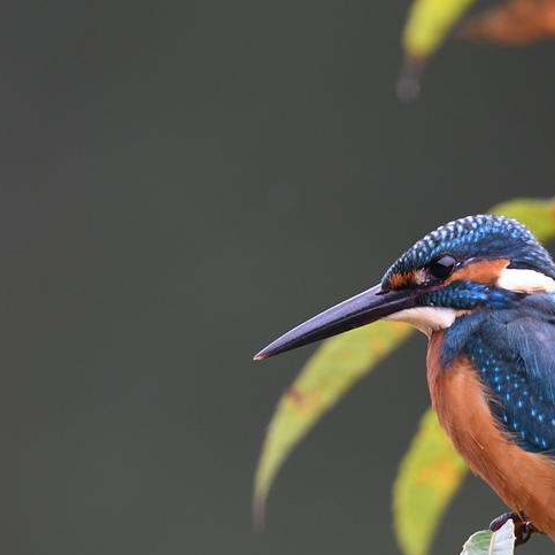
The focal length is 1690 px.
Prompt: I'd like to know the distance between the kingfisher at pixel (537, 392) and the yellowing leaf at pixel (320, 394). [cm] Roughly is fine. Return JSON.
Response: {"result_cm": 11}

